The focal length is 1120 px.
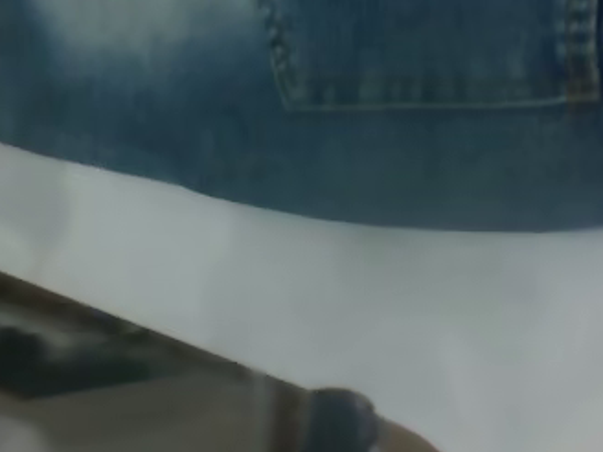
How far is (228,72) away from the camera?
403 millimetres

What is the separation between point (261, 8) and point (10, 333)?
200mm

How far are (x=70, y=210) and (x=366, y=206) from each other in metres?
0.153

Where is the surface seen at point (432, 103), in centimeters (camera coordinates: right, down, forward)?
(4.1, -3.8, 34.7)

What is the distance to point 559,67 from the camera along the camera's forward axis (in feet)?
1.052

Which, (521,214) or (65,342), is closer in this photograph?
(521,214)

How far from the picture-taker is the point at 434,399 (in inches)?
13.97

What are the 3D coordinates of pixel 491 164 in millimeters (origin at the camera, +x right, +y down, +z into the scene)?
(56, -18, 334)

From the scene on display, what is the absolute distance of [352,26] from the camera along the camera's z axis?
367 mm

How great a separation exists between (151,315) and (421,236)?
12.8 centimetres

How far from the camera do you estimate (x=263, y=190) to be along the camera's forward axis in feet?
1.292

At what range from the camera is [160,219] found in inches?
16.93

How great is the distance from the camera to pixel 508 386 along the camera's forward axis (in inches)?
13.36

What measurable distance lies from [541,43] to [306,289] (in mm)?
118

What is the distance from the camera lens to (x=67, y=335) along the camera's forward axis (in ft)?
1.549

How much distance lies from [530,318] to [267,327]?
10.1 centimetres

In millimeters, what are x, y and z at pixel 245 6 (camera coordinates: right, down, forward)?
(-20, -79, 398)

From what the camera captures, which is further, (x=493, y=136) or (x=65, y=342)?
(x=65, y=342)

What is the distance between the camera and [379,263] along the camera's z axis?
0.366m

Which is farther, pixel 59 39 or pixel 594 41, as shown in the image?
pixel 59 39

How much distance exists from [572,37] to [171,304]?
0.611 feet
